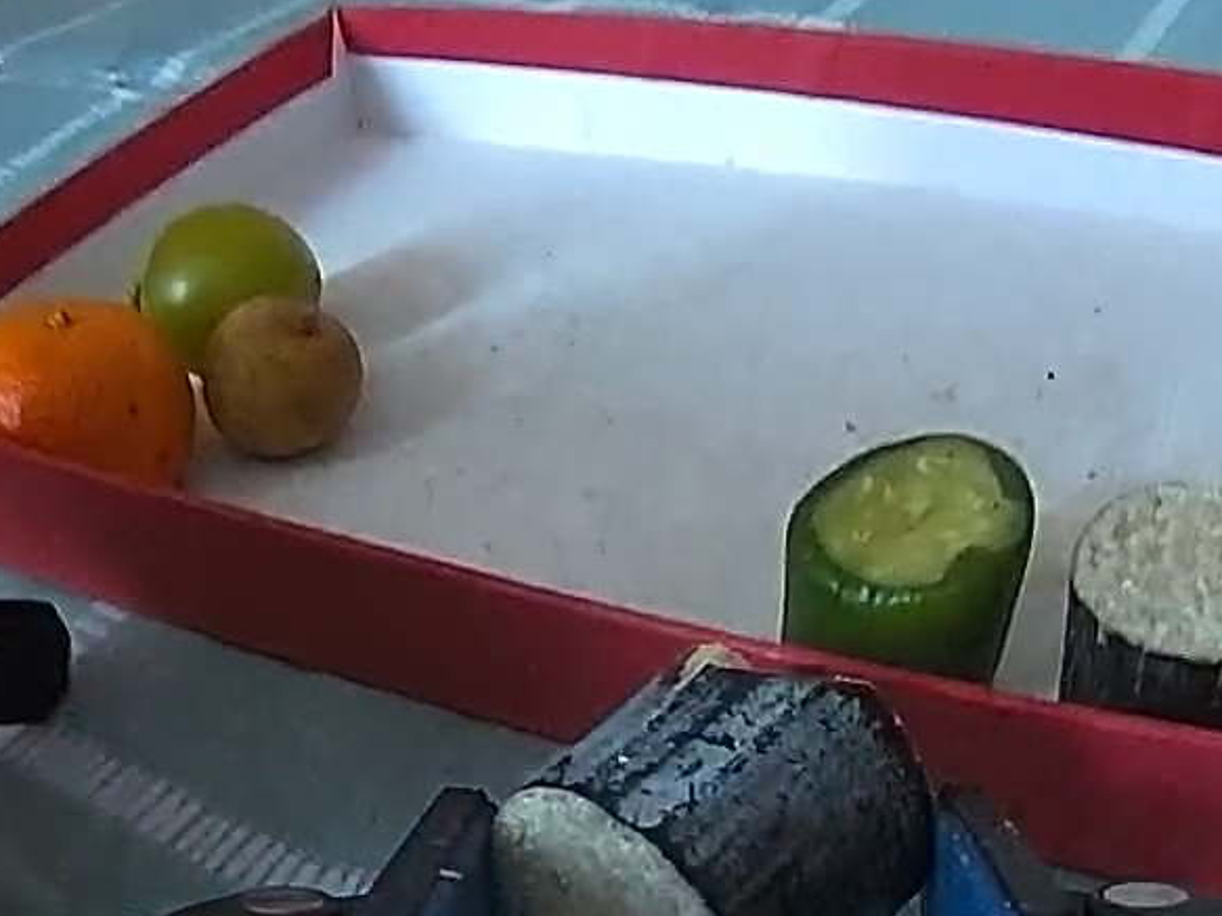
If this photo were mirrored left to right, would the brown fruit at column 277, row 365 end up on the right half?
[A] no
[B] yes
B
Pulling the brown fruit at column 277, row 365 to centre it in the picture: is the leading edge its right or left side?
[A] right
[B] left
A
